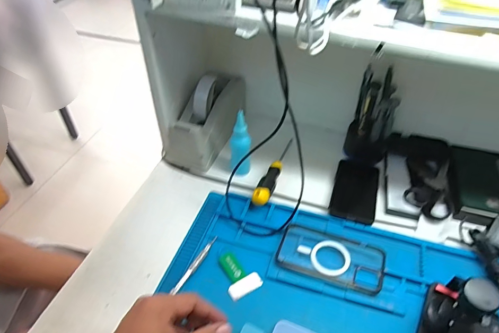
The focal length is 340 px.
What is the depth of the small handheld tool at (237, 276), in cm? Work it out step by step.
Edge pixels: (224, 253), (248, 294)
Actual size parallel to the image plane ≈ 6.7 cm
Size in pixels = sqrt((248 - 224)^2 + (294 - 253)^2) = 48 px
Depth = focal length * actual size / size in pixels = 340 * 6.7 / 48 = 47.5 cm
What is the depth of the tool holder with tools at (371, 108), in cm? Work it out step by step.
Edge pixels: (391, 65), (362, 162)
Actual size parallel to the image plane ≈ 18.2 cm
Size in pixels = sqrt((391 - 362)^2 + (162 - 65)^2) = 101 px
Depth = focal length * actual size / size in pixels = 340 * 18.2 / 101 = 61.3 cm
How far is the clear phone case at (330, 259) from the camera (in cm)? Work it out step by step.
Edge pixels: (279, 244), (384, 274)
Actual size parallel to the image plane ≈ 16.1 cm
Size in pixels = sqrt((384 - 279)^2 + (274 - 244)^2) = 109 px
Depth = focal length * actual size / size in pixels = 340 * 16.1 / 109 = 50.2 cm
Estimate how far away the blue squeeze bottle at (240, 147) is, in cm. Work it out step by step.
Edge pixels: (240, 109), (240, 176)
Actual size parallel to the image plane ≈ 11.4 cm
Size in pixels = 176 - 109 = 67 px
Depth = focal length * actual size / size in pixels = 340 * 11.4 / 67 = 57.9 cm
